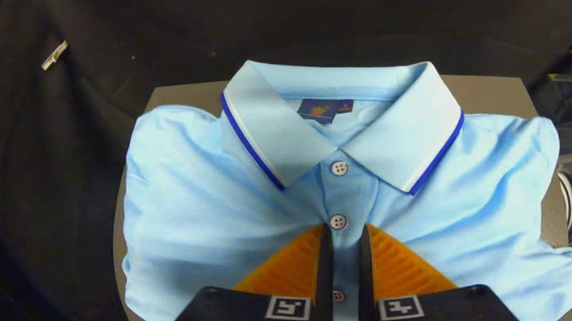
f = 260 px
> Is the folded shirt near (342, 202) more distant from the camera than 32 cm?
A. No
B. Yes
A
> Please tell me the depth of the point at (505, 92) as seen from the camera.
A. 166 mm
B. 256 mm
A
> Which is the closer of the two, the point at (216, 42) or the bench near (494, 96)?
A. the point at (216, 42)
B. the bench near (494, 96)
B
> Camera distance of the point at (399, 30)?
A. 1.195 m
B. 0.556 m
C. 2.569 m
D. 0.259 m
B
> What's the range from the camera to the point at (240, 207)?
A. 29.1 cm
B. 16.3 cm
B
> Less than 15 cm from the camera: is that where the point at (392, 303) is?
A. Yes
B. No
A
